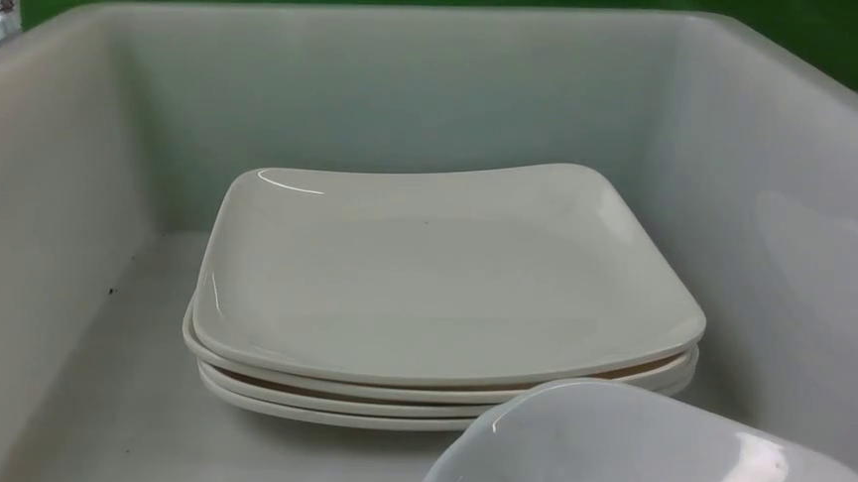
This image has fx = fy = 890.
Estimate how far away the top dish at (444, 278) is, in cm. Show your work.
True size ~ 23.4 cm
Edge pixels: (200, 279), (674, 272)
Size in the image = sqrt((674 - 200)**2 + (279 - 272)**2) = 474 px
Distance from the camera = focal length * true size / size in the image = 890 * 23.4 / 474 = 43.9 cm
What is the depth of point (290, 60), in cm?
55.4
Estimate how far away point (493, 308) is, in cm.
44.7
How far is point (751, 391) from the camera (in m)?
0.412
